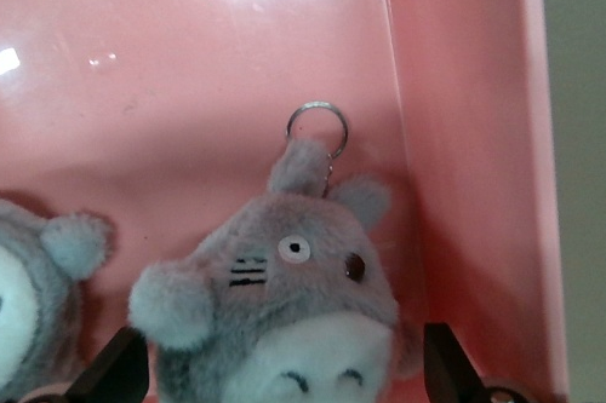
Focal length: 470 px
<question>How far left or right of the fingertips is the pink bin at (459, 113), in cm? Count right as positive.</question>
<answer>4.9</answer>
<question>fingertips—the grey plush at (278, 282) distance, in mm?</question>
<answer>25</answer>
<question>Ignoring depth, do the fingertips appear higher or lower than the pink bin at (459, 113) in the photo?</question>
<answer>lower</answer>
